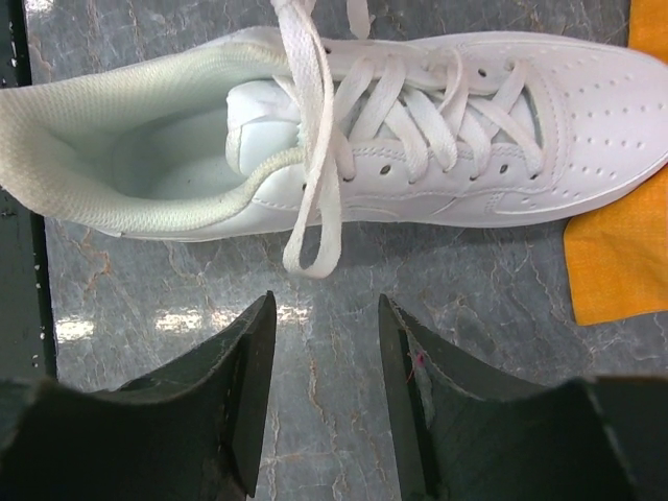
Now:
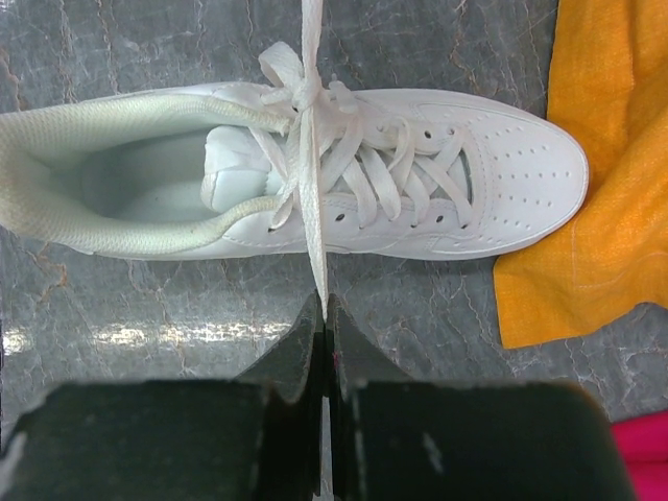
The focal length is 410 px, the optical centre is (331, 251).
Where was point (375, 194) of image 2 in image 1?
[425, 140]
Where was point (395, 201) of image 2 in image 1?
[449, 147]
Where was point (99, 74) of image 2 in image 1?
[127, 52]
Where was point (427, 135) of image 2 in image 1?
[481, 73]
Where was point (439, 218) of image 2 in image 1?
[504, 168]
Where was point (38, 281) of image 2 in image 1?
[83, 269]
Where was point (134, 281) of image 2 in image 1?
[175, 265]
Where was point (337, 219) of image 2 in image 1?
[382, 172]
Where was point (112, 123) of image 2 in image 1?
[132, 89]
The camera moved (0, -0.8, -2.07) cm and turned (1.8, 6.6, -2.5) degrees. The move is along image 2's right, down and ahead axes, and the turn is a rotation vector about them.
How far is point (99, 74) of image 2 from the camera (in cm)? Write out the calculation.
Match in image 1: (127, 52)
Lens distortion: small
With the camera's turn undone = (127, 52) rotated by (-1.8, -6.6, 2.5) degrees = (77, 45)
Disparity in y = 45 - 74 = -29 px
Pixels from centre = 45 - 251 = -206 px
Depth = (focal length × move down - pixels from centre × move ahead) / disparity = (410 × (-0.8) - (-206) × (-2.07)) / (-29) = (-328 - 426.42) / (-29) = -754.42 / (-29) = 26.0 cm
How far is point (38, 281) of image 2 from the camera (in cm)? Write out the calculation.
Match in image 1: (83, 269)
Lens distortion: small
With the camera's turn undone = (83, 269) rotated by (-1.8, -6.6, 2.5) degrees = (12, 271)
Disparity in x = 12 - 38 = -26 px
Pixels from centre = 12 - 331 = -319 px
Depth = (focal length × move right - pixels from centre × move ahead) / disparity = (410 × 0 - (-319) × (-2.07)) / (-26) = (0 - 660.33) / (-26) = -660.33 / (-26) = 25.4 cm
